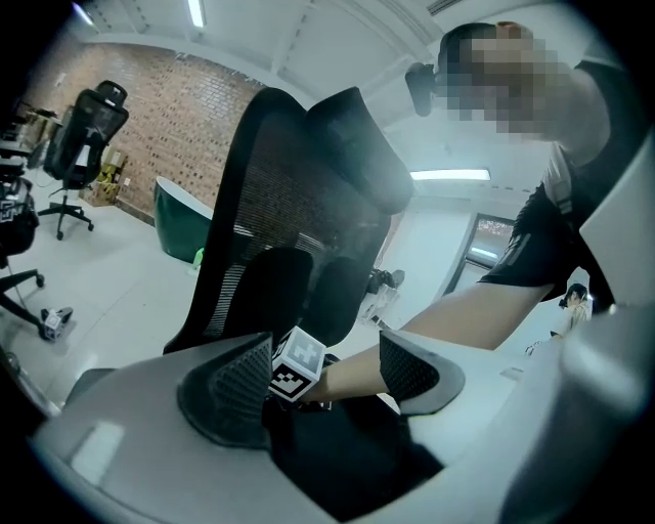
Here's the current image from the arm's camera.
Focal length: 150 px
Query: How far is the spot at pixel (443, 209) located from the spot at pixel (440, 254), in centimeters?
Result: That's roughly 89.4 centimeters.
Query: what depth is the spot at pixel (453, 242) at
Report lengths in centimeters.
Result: About 208.9 centimeters.
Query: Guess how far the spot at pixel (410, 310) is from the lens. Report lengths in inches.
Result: 91.0 inches.
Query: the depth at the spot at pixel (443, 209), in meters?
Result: Somewhere near 2.375 meters.
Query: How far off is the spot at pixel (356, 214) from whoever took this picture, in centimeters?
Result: Looks like 38.5 centimeters.
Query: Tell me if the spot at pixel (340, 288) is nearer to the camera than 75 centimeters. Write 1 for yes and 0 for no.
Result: 1
